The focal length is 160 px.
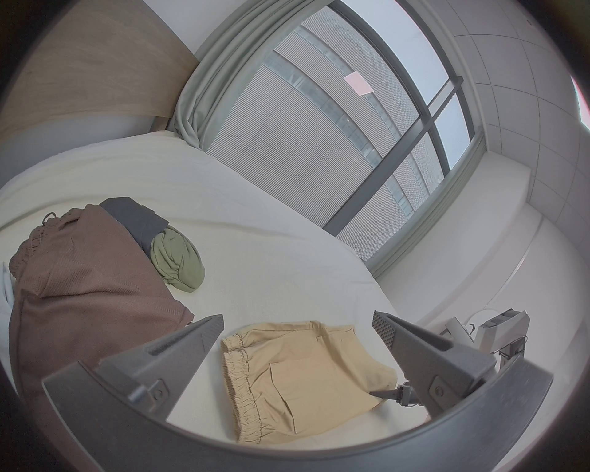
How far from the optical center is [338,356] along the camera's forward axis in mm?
328

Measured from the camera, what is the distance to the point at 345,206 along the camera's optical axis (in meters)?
1.514

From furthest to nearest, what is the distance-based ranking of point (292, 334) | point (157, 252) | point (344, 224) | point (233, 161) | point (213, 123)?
point (344, 224) > point (233, 161) > point (213, 123) > point (292, 334) > point (157, 252)

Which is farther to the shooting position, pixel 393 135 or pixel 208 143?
pixel 393 135

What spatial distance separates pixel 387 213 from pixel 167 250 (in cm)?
186.8

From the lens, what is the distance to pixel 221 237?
42.6 cm

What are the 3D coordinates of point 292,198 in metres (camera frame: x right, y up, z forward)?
(-0.023, 0.333, 1.373)

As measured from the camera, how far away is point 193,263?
26.4 centimetres

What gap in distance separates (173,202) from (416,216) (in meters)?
2.150

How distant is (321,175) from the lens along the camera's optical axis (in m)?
1.314

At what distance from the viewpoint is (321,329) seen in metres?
0.372

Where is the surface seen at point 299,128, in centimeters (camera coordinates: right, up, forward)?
(3.8, 80.7, 104.8)

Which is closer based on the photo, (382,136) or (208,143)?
(208,143)

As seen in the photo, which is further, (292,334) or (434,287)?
(434,287)

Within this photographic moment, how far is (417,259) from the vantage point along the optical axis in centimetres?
174.7

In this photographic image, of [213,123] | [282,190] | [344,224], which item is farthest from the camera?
[344,224]

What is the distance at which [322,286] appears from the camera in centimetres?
60.4

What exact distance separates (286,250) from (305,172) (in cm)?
86.8

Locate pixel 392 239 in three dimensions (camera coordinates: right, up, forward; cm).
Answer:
(116.9, -3.6, 172.1)

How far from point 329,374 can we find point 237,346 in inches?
8.81

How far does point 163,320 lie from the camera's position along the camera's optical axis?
6.27 inches

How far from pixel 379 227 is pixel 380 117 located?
1.133m

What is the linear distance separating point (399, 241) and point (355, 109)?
1.482 meters
